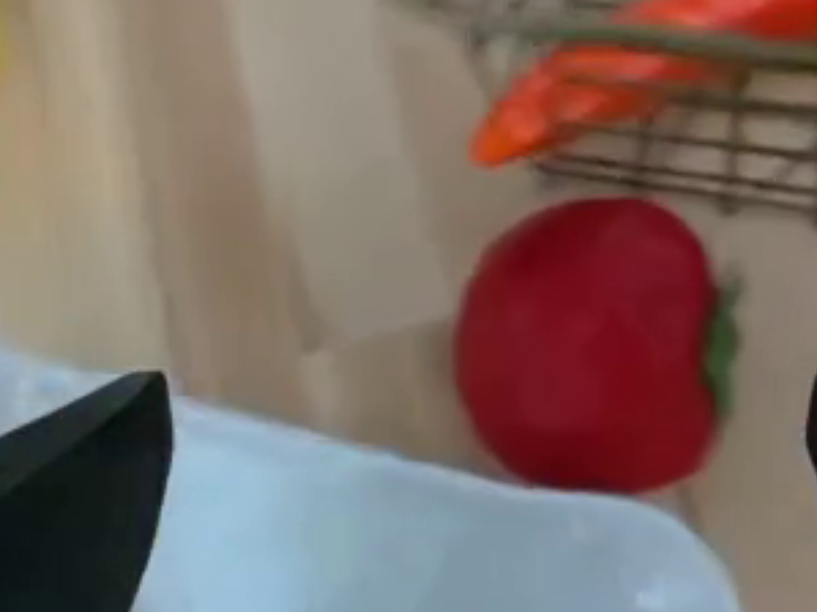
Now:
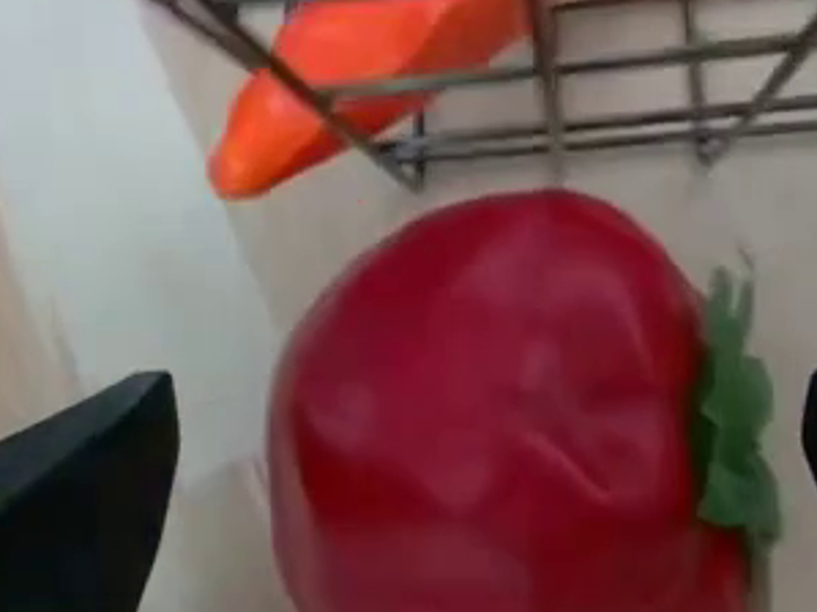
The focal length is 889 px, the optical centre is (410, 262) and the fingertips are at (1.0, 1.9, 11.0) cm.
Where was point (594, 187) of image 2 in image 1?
[671, 209]
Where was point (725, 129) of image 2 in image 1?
[743, 195]
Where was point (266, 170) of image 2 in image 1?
[502, 155]
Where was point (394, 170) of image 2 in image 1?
[534, 173]
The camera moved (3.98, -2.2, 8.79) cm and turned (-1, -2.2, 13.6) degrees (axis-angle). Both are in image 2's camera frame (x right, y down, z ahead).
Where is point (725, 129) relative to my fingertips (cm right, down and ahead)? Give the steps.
Same point in image 1: (743, 195)
Lens distortion: small
With the camera's turn undone = (743, 195) rotated by (1, 2.2, -13.6) degrees = (755, 97)
Shift in y = 97 - 129 = -32 px
Pixels from centre = 97 - 262 = -165 px
Depth = (focal length * move down - pixels from centre * move ahead) / shift = (889 * (-2.2) - (-165) * 8.79) / (-32) = (-1955.8 - (-1450.35)) / (-32) = -505.45 / (-32) = 15.8 cm
Right of the camera = (x - centre x) * depth / focal length = (725 - 410) * 15.8 / 889 = 5.6 cm
Down from the camera = (y - centre y) * depth / focal length = (129 - 262) * 15.8 / 889 = -2.4 cm
Offset = (right, down, depth) - fingertips = (5.6, -2.4, 15.8) - (1.0, 1.9, 11.0) = (4.6, -4.3, 4.8) cm
If I closed now, would that point be between the fingertips? no
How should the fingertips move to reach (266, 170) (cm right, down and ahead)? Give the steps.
Same point in image 1: (502, 155)
Lens distortion: small
With the camera's turn undone = (502, 155) rotated by (1, 2.2, -13.6) degrees = (507, 116)
Shift in x = 507 - 266 = 241 px
Pixels from centre = 507 - 410 = 97 px
Depth = (focal length * move right - pixels from centre * move ahead) / shift = (889 * 3.98 - 97 * 8.79) / 241 = (3538.22 - 852.63) / 241 = 2685.59 / 241 = 11.1 cm
Right of the camera = (x - centre x) * depth / focal length = (266 - 410) * 11.1 / 889 = -1.8 cm
Down from the camera = (y - centre y) * depth / focal length = (170 - 262) * 11.1 / 889 = -1.1 cm
Offset = (right, down, depth) - fingertips = (-1.8, -1.1, 11.1) - (1.0, 1.9, 11.0) = (-2.8, -3.0, 0.1) cm
If I closed now, would that point be between the fingertips? no
